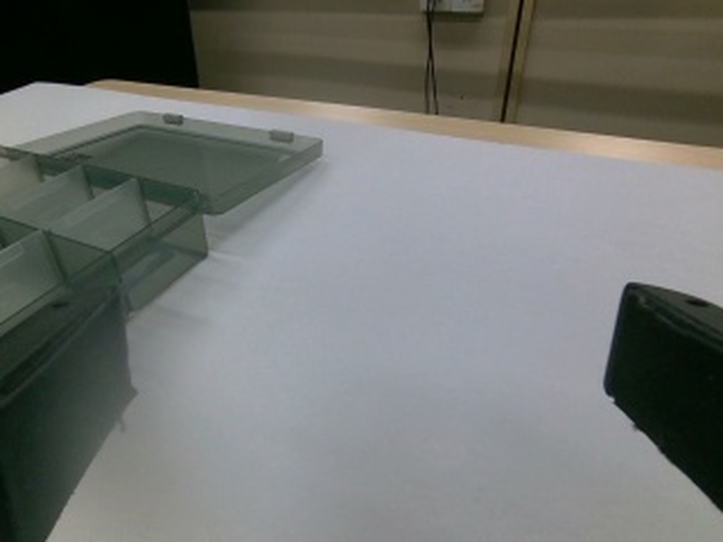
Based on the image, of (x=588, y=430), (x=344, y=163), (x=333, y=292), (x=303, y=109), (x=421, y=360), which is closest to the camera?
(x=588, y=430)

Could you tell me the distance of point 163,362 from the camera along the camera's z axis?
0.713 feet

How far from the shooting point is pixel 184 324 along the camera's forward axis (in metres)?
0.237

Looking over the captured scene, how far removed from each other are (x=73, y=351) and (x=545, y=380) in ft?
0.614

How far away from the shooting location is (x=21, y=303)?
221 millimetres

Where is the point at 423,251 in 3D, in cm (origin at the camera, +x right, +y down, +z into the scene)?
(3.5, -1.1, 28.6)

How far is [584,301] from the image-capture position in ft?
0.820

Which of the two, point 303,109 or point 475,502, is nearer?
point 475,502

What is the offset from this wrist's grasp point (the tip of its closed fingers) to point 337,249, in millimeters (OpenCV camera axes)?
(-14, -19, 177)

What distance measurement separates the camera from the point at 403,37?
1480 mm

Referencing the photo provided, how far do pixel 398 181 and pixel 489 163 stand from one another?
75 millimetres

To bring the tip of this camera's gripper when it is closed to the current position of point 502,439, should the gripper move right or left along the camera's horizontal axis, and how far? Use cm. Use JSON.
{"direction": "right", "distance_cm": 5.3}

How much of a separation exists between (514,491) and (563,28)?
1.468 metres

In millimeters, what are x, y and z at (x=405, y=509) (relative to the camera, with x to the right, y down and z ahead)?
(14, 80, 165)

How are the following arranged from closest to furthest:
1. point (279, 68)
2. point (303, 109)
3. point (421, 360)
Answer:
1. point (421, 360)
2. point (303, 109)
3. point (279, 68)

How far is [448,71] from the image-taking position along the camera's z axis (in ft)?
4.895

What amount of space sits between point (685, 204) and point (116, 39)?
1.238 m

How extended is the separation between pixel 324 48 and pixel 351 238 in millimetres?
1461

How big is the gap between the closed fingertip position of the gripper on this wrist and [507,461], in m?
0.105

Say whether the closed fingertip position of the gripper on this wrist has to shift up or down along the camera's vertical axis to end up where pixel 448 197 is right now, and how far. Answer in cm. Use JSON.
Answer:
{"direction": "up", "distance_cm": 5.6}

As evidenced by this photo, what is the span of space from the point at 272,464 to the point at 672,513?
0.436 feet

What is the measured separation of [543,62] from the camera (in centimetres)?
141.0

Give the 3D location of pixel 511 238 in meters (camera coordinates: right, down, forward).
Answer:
(0.087, -0.019, 0.296)

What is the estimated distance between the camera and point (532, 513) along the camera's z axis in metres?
0.165

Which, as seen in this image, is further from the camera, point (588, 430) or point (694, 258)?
point (694, 258)

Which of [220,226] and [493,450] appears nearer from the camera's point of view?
[493,450]

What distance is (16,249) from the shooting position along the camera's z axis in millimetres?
218
